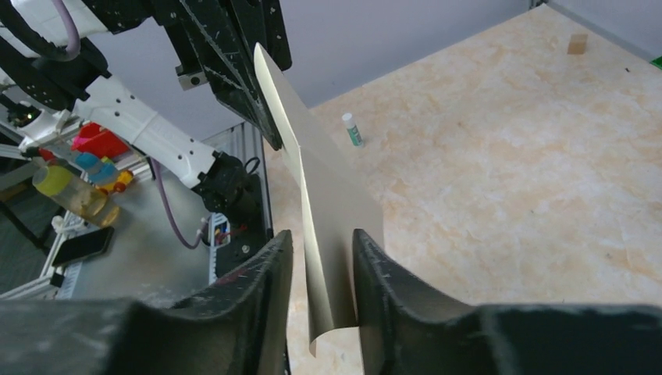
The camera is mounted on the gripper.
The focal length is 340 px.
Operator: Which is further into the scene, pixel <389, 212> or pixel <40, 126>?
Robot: Pixel <40, 126>.
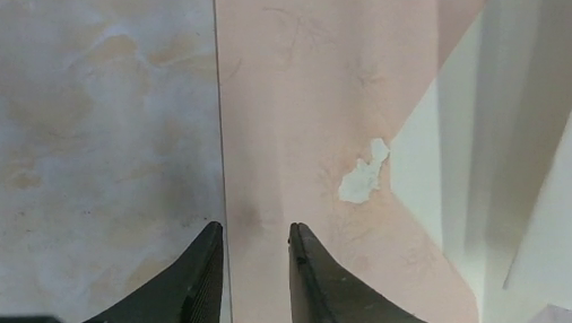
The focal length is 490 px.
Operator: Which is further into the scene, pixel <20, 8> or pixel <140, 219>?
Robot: Pixel <140, 219>.
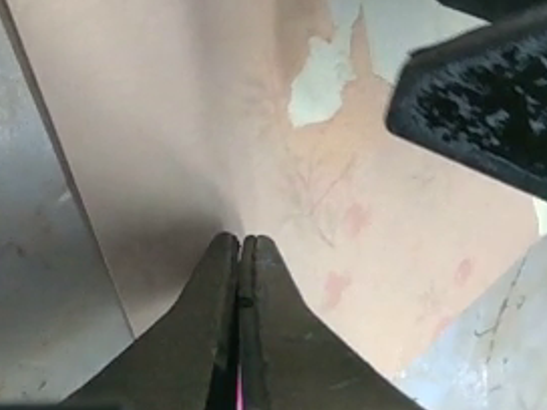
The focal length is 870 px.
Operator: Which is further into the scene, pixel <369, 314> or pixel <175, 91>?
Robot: Pixel <369, 314>.
